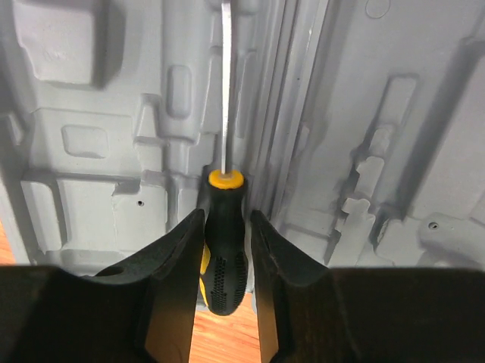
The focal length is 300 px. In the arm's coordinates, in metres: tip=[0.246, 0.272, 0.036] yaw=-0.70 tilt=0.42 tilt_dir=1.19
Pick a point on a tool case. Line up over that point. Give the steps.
Tool case: at (359, 107)
Where the gripper would land: (227, 218)
Error right in the image: about 0.058 m
Error up in the image: about 0.055 m
Image right, in the arm's axes = (cos(yaw), sin(yaw)) = (cos(-0.70), sin(-0.70)) = (0.765, -0.644)
Image up, in the arm's axes = (-sin(yaw), cos(yaw)) = (0.644, 0.765)
Move = error right * image right + error up * image up = 0.058 * (0.765, -0.644) + 0.055 * (0.644, 0.765) = (0.080, 0.005) m
New position = tip + move = (0.246, 0.272) + (0.080, 0.005) = (0.326, 0.277) m
Distance to move = sqrt(0.080^2 + 0.005^2) = 0.080 m
Lined up to begin with (within 0.02 m)? 0.080 >= 0.02, so no
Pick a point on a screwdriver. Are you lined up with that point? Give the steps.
Screwdriver: at (224, 261)
Where the gripper would land: (227, 218)
Error right in the image: about 0.002 m
Error up in the image: about -0.012 m
Image right, in the arm's axes = (cos(yaw), sin(yaw)) = (cos(-0.70), sin(-0.70)) = (0.765, -0.644)
Image up, in the arm's axes = (-sin(yaw), cos(yaw)) = (0.644, 0.765)
Move = error right * image right + error up * image up = 0.002 * (0.765, -0.644) + (-0.012) * (0.644, 0.765) = (-0.006, -0.010) m
New position = tip + move = (0.246, 0.272) + (-0.006, -0.010) = (0.240, 0.262) m
Distance to move = sqrt((-0.006)^2 + (-0.010)^2) = 0.012 m
Lined up (within 0.02 m)? 0.012 < 0.02, so yes
